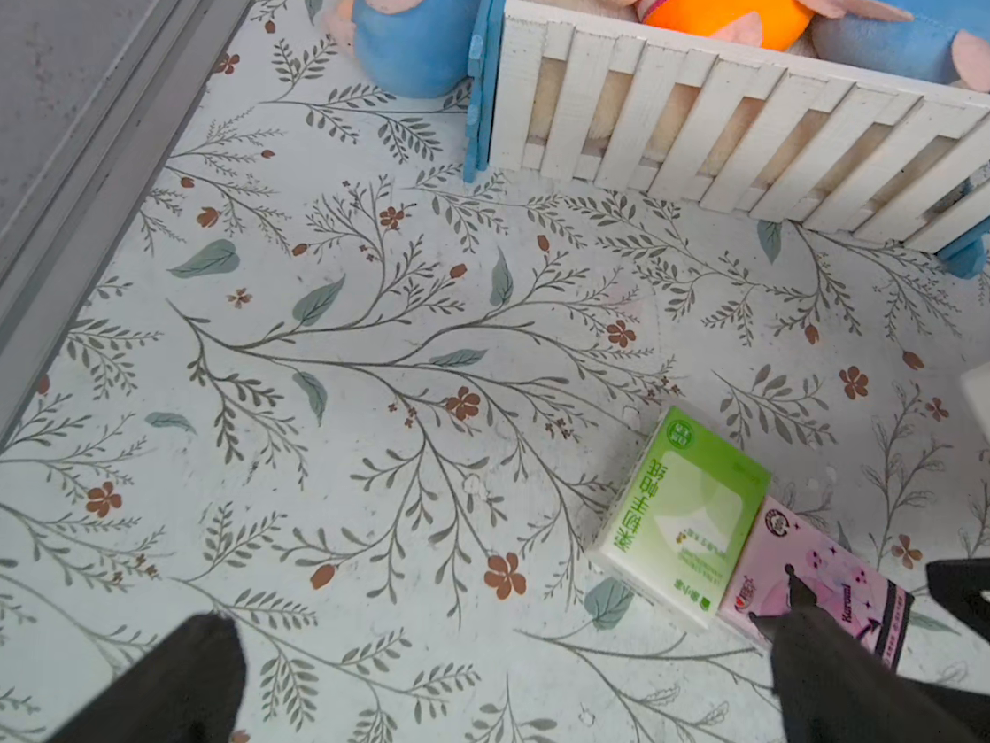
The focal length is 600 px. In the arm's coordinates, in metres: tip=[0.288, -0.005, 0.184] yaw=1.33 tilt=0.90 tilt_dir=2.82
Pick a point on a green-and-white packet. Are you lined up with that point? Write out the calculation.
Green-and-white packet: pixel (680, 517)
Going straight down, the gripper lands at: (484, 614)
Offset right in the picture ≈ 0.079 m
Offset up in the picture ≈ 0.034 m
Picture right, in the arm's axes = (cos(yaw), sin(yaw)) = (cos(1.33), sin(1.33)) = (0.238, 0.971)
Picture up, in the arm's axes = (-sin(yaw), cos(yaw)) = (-0.971, 0.238)
Move = offset right · picture right + offset up · picture up = 0.079 · (0.238, 0.971) + 0.034 · (-0.971, 0.238) = (-0.014, 0.085) m
New position = tip + move = (0.288, -0.005) + (-0.014, 0.085) = (0.274, 0.080) m
Length of the move = √((-0.014)² + 0.085²) = 0.086 m
Lined up (within 0.02 m)? 0.086 ≥ 0.02, so no
